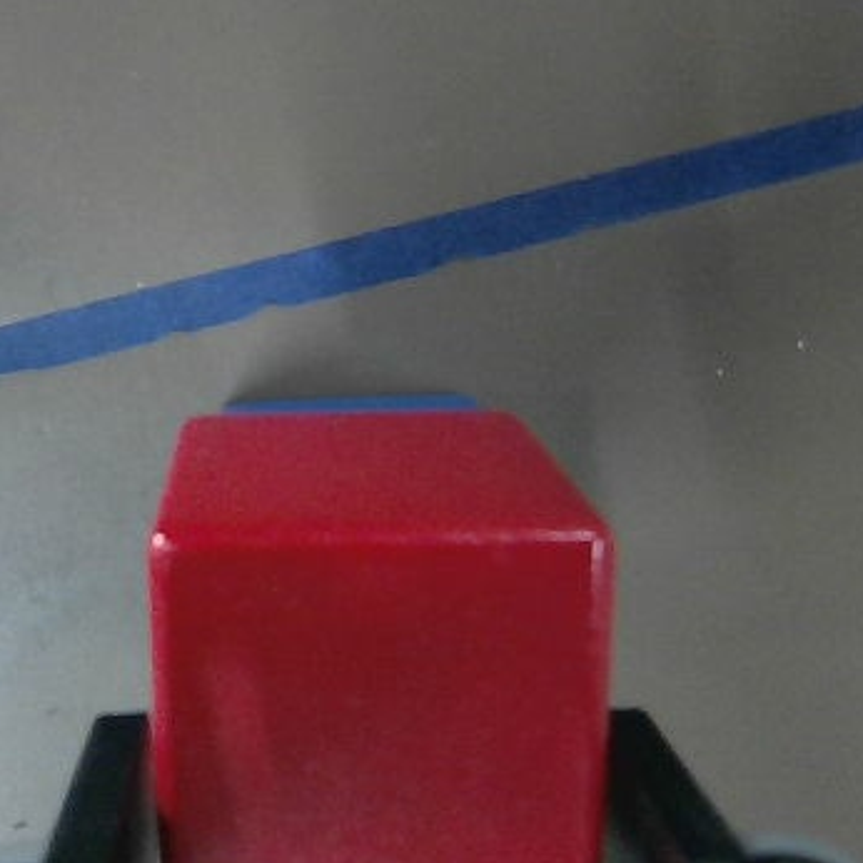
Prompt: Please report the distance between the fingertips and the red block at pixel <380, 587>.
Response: About 46 millimetres.

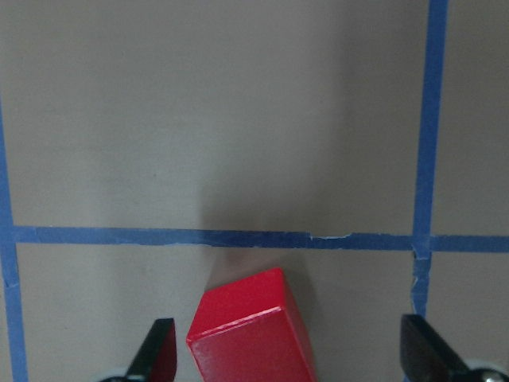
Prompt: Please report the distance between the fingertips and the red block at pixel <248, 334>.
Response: About 21 millimetres.

